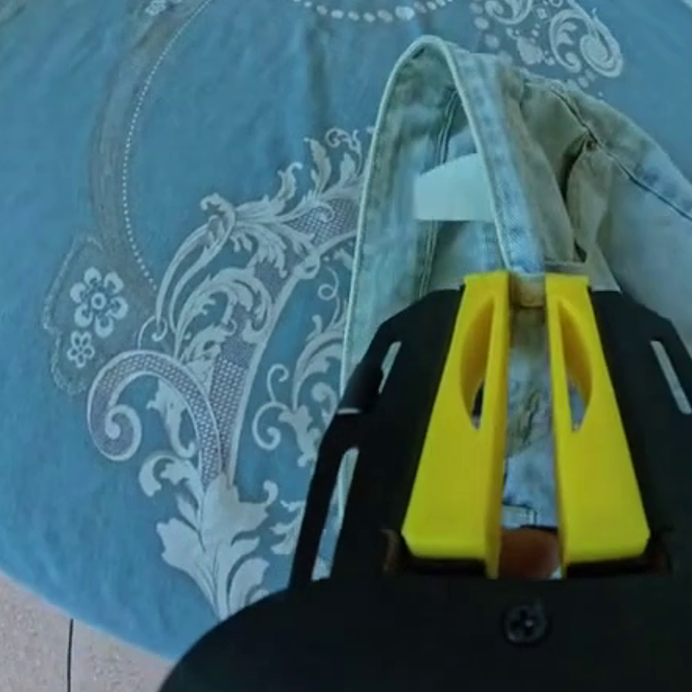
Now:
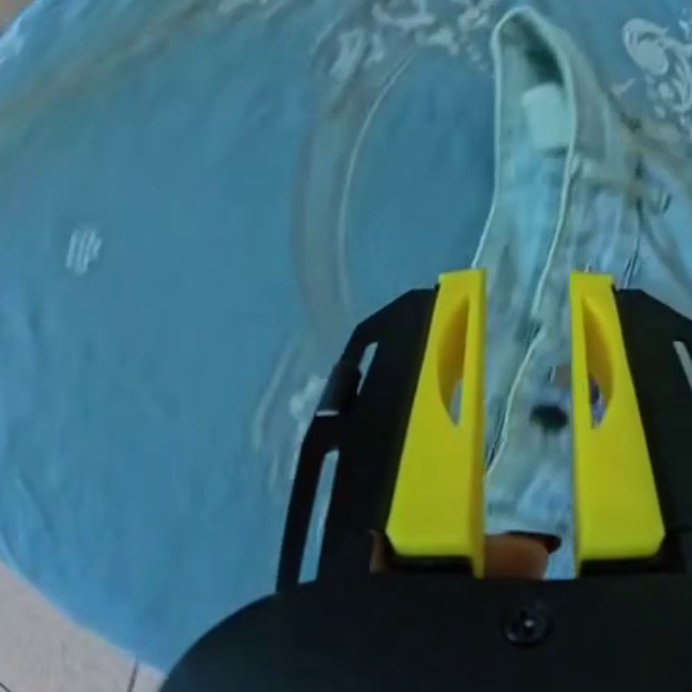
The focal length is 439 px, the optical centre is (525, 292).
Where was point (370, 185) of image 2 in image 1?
[160, 99]
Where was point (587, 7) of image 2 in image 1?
out of view
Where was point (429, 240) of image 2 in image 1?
[206, 141]
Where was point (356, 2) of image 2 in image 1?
out of view
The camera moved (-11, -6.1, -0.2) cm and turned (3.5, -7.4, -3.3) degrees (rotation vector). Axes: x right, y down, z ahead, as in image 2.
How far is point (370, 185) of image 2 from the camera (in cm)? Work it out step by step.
Same point in image 1: (160, 99)
Lens distortion: too large to triangulate
Depth by eye ≈ 25.3 cm
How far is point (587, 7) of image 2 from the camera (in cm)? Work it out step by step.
Same point in image 1: out of view, so can't triangulate
Depth by eye ≈ 40.8 cm
